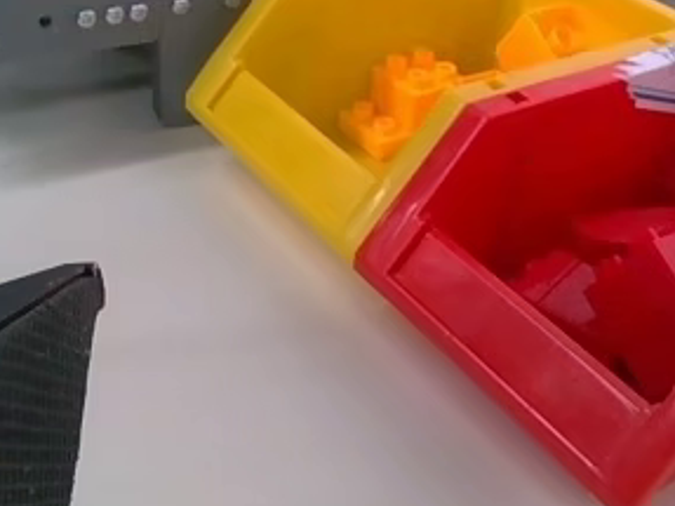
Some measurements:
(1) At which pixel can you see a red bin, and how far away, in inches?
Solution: (532, 311), 10.4 in
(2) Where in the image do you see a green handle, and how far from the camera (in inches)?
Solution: I can't find the green handle in this picture.
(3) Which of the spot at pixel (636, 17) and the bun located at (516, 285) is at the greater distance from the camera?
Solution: No bun in view, so I can't say.
